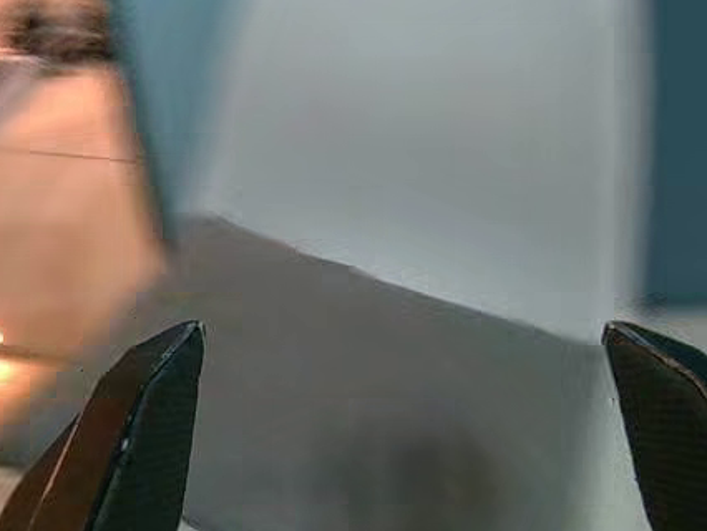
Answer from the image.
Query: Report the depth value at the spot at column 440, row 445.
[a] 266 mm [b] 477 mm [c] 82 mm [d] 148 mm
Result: b
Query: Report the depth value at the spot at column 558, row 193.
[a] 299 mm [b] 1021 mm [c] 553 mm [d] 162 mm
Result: c
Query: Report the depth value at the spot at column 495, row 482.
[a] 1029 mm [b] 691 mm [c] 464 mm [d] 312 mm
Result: c
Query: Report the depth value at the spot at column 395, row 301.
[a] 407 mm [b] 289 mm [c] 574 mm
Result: c
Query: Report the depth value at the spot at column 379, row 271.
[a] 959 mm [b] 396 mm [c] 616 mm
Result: c
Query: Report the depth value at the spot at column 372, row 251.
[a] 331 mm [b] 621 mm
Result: b
